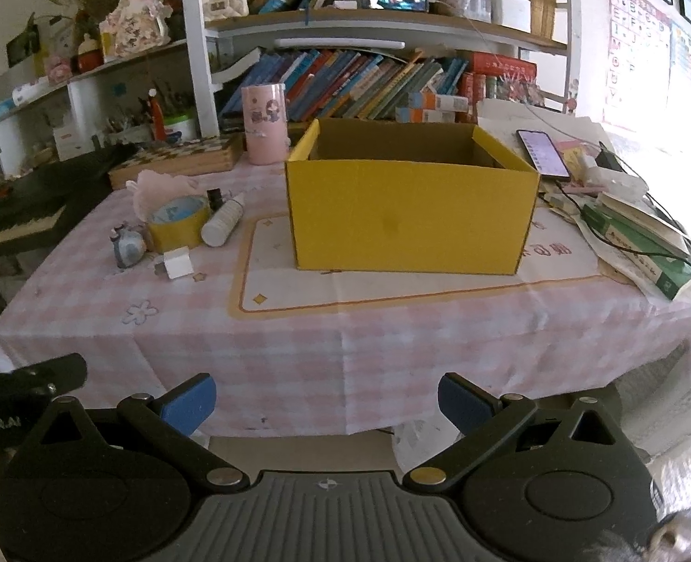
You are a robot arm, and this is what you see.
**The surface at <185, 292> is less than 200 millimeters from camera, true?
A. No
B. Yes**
A. No

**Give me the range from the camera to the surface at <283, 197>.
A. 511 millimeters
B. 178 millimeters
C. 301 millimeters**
A. 511 millimeters

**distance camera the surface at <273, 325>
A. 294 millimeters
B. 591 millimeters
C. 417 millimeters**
A. 294 millimeters

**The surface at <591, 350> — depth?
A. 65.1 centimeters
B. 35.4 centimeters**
B. 35.4 centimeters

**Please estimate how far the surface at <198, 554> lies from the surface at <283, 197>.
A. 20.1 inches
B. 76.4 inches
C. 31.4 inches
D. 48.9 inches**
A. 20.1 inches

